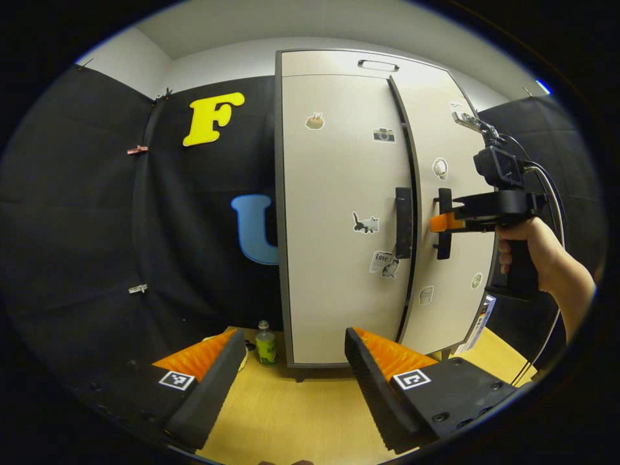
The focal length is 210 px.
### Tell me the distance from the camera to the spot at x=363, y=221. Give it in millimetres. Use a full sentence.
Looking through the camera, the spot at x=363, y=221 is about 379 millimetres away.

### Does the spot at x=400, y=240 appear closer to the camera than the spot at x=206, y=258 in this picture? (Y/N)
Y

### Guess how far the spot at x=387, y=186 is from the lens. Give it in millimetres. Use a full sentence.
Relative to the camera, the spot at x=387, y=186 sits at a depth of 368 millimetres.

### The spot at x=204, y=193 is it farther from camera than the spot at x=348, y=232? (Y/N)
Y

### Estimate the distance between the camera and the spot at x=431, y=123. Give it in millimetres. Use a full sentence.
From where the picture was taken, the spot at x=431, y=123 is about 343 millimetres away.

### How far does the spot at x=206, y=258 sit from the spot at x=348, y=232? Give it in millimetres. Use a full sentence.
The 3D distance between the spot at x=348, y=232 and the spot at x=206, y=258 comes to 644 millimetres.

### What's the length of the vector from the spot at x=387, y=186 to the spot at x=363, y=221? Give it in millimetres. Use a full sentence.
distance from the spot at x=387, y=186 to the spot at x=363, y=221 is roughly 90 millimetres

